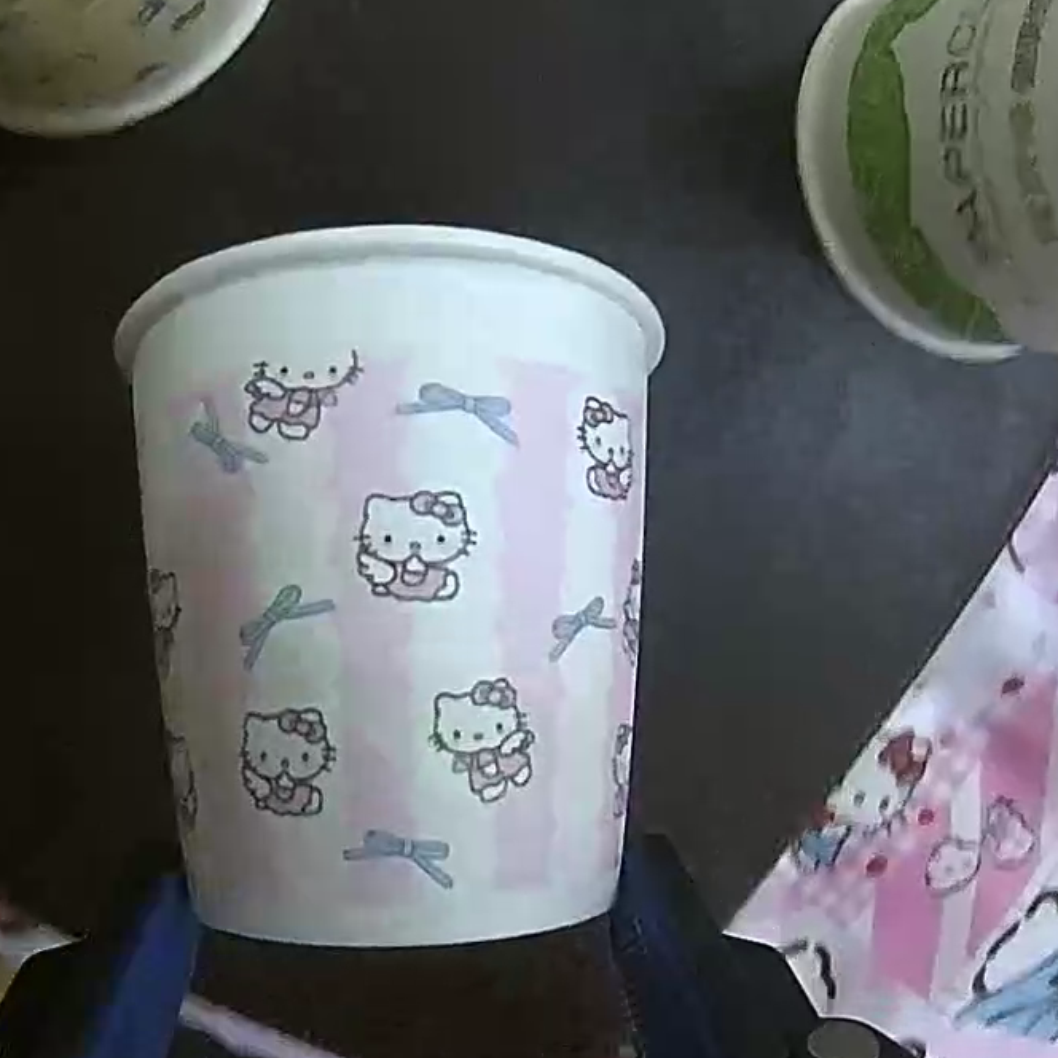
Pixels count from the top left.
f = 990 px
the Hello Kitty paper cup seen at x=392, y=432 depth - 9.0 centimetres
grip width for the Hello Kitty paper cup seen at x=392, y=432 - 5.3 centimetres
